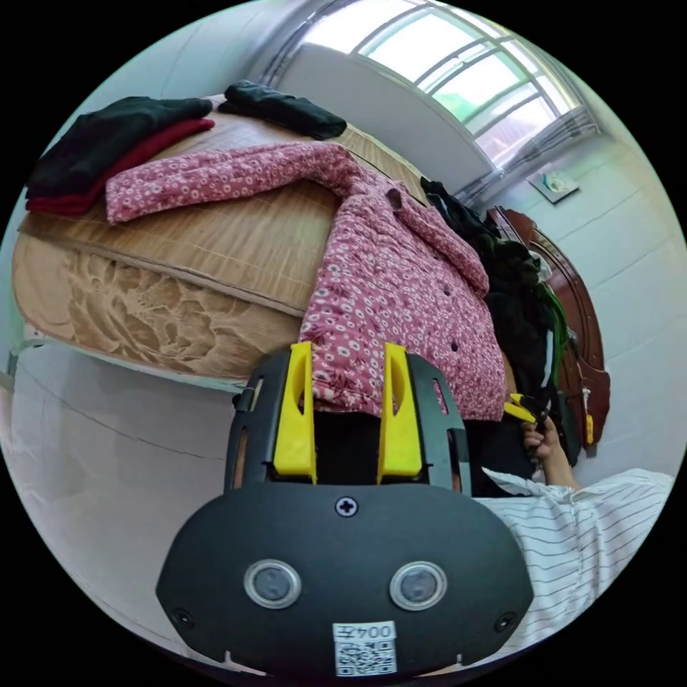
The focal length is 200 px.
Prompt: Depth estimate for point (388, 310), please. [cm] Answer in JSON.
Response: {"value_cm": 26}

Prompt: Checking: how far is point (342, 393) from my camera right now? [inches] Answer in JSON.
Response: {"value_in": 7}

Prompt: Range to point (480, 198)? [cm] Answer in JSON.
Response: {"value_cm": 166}

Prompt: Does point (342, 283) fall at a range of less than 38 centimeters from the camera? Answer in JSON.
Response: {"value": true}

